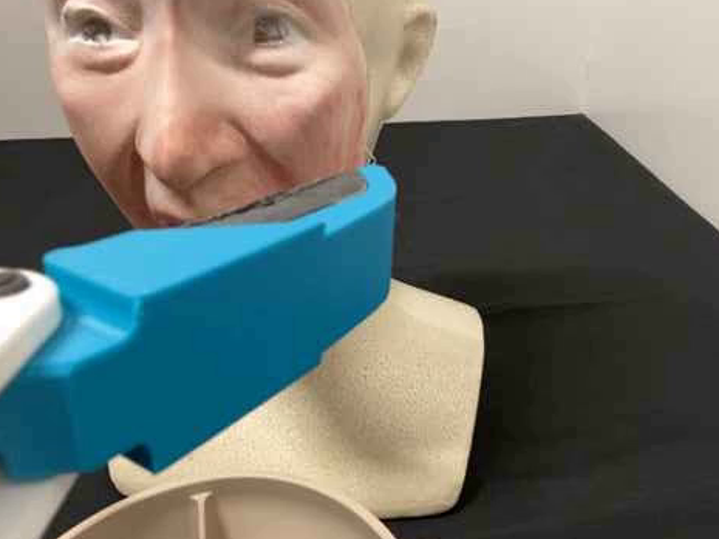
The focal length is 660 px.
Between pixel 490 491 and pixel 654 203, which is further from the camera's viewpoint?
pixel 654 203

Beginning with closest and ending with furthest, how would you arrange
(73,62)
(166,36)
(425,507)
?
1. (166,36)
2. (73,62)
3. (425,507)

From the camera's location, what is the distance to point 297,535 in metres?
0.311

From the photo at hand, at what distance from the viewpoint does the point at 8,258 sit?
64.0cm

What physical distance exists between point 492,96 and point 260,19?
743 millimetres

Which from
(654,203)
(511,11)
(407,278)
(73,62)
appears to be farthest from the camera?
(511,11)

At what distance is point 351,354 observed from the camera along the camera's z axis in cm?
34.4

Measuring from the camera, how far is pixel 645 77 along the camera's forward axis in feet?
2.364

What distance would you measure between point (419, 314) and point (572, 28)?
2.113ft

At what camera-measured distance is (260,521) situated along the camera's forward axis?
317mm

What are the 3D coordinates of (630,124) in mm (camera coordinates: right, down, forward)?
(313, -168, 761)

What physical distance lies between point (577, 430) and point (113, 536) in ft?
0.837

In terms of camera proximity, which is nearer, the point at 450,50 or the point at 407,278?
the point at 407,278

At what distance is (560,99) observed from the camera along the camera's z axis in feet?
2.974

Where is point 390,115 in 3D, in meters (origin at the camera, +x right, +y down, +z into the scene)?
(0.015, -0.072, 0.312)

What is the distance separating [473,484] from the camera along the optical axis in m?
0.360

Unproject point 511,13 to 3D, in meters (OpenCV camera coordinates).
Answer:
(0.196, -0.331, 0.864)

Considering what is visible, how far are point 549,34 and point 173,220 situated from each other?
76.4cm

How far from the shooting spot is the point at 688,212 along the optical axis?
0.622 metres

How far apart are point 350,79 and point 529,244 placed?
1.296 ft

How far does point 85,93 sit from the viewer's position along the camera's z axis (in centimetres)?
23.4

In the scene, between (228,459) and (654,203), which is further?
(654,203)

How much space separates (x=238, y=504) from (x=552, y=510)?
16.0cm
